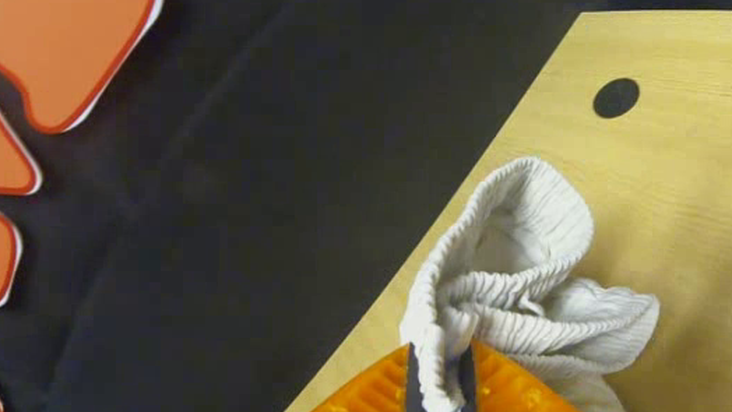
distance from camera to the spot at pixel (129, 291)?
That's 468 mm.
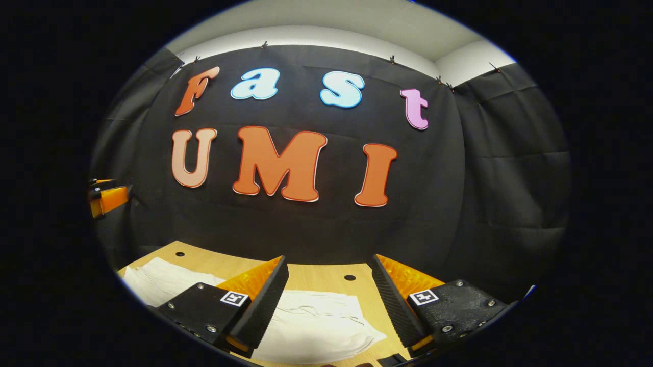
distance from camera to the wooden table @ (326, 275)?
That's 642 mm.
